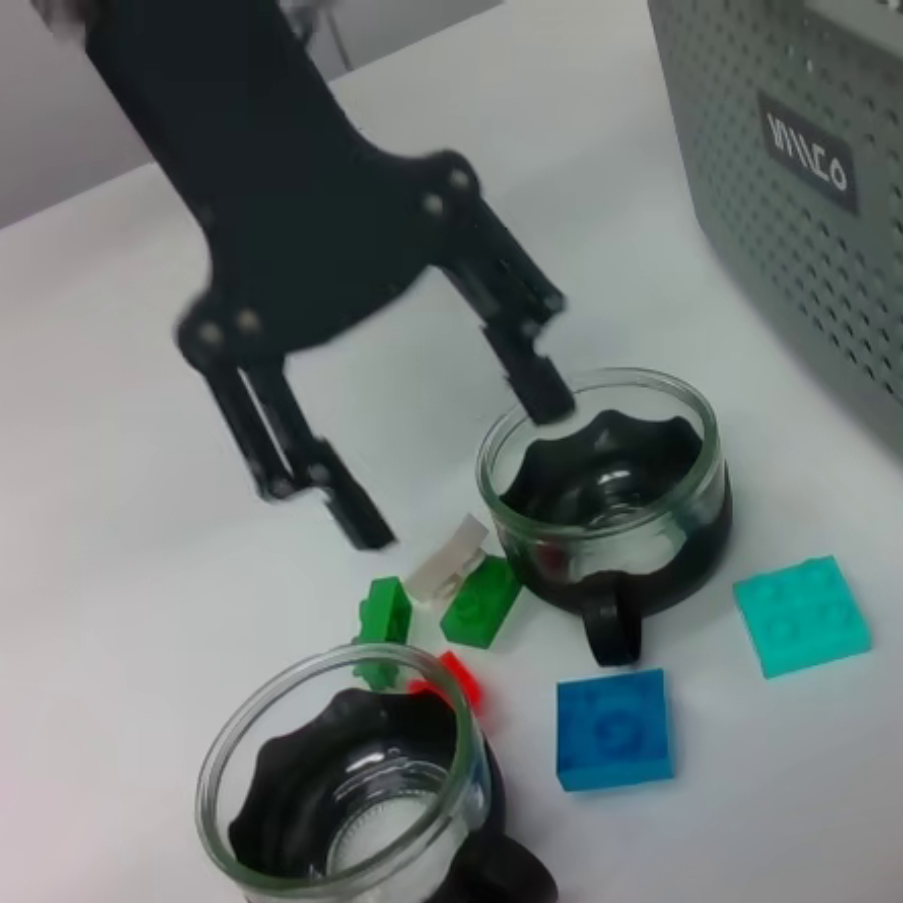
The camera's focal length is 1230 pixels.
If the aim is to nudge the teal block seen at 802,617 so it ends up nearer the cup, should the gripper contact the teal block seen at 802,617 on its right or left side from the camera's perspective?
right
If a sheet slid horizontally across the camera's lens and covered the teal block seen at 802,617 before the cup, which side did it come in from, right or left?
right
